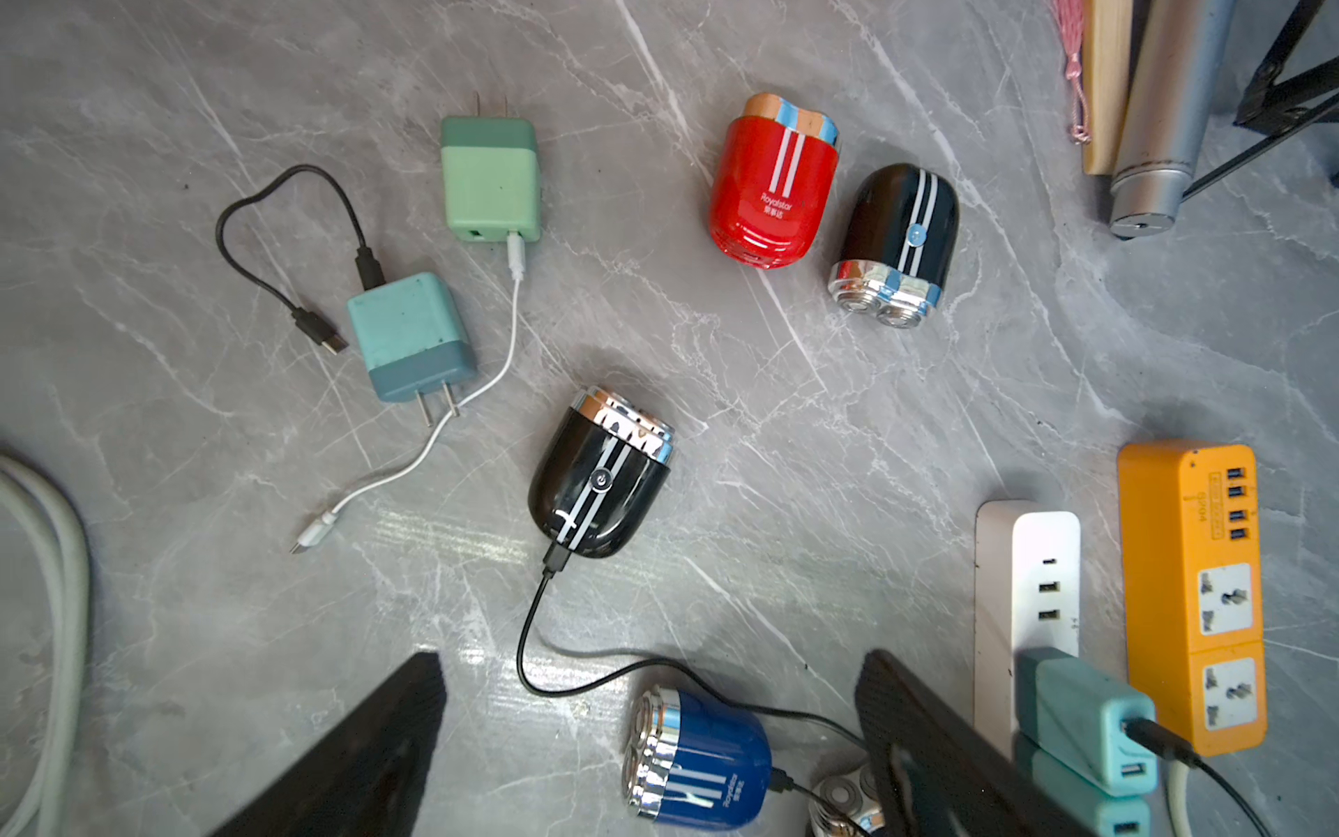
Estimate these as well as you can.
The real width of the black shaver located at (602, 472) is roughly 53mm.
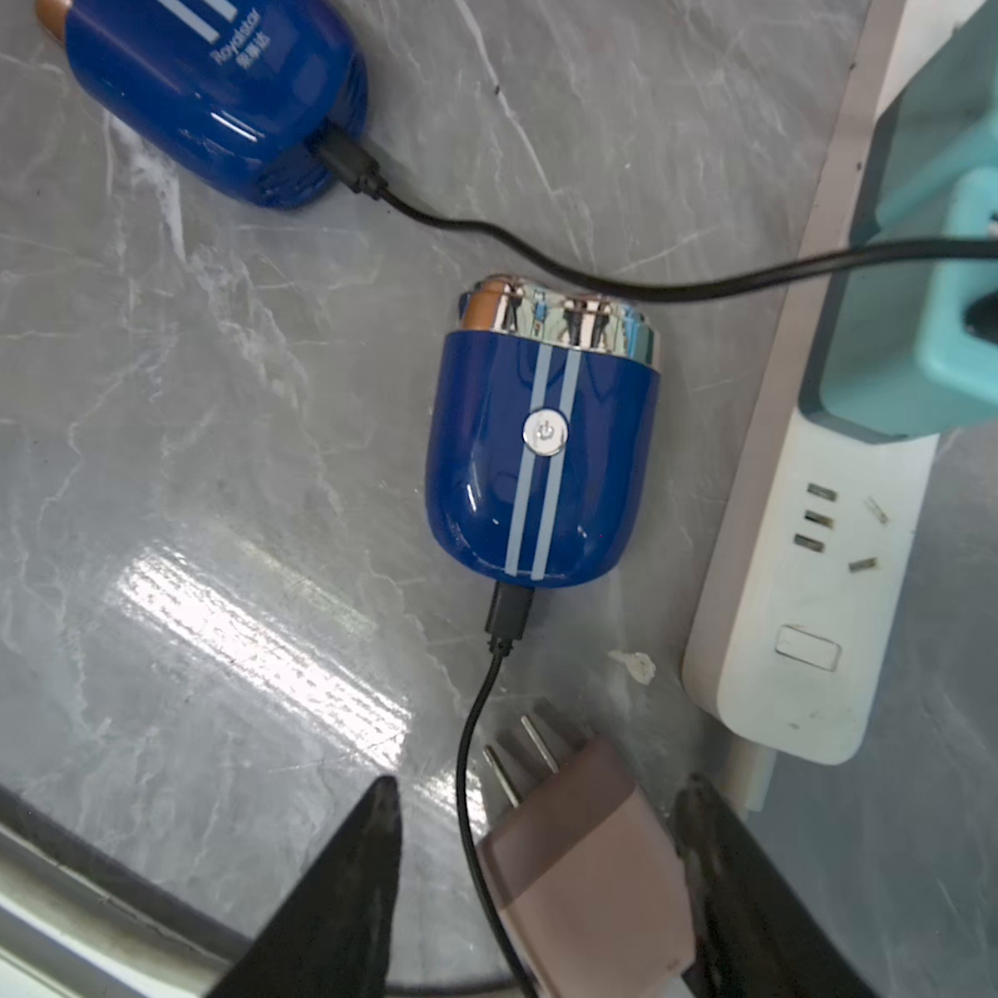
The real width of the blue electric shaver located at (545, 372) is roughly 53mm.
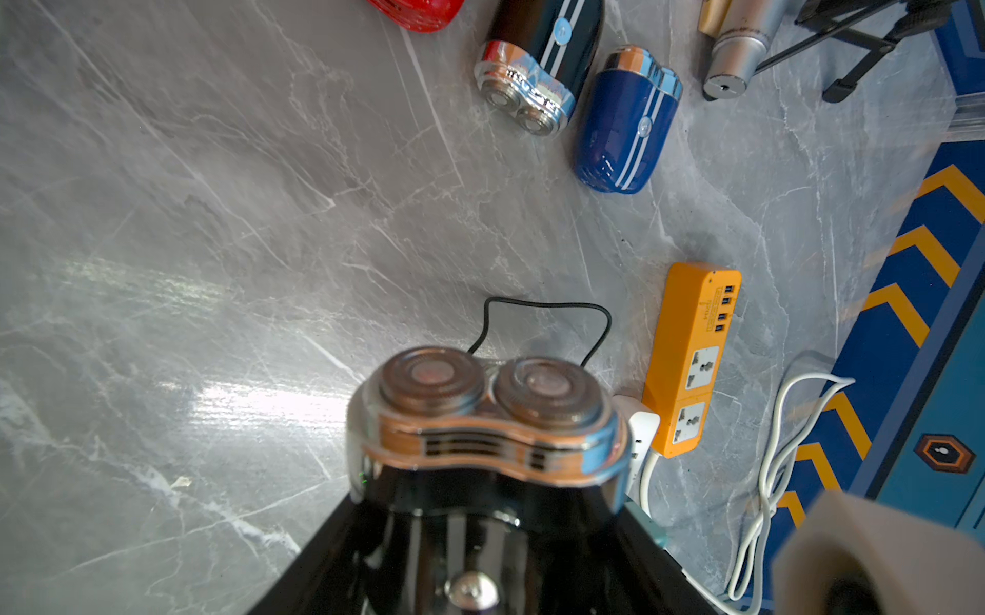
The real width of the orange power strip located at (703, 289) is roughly 57mm.
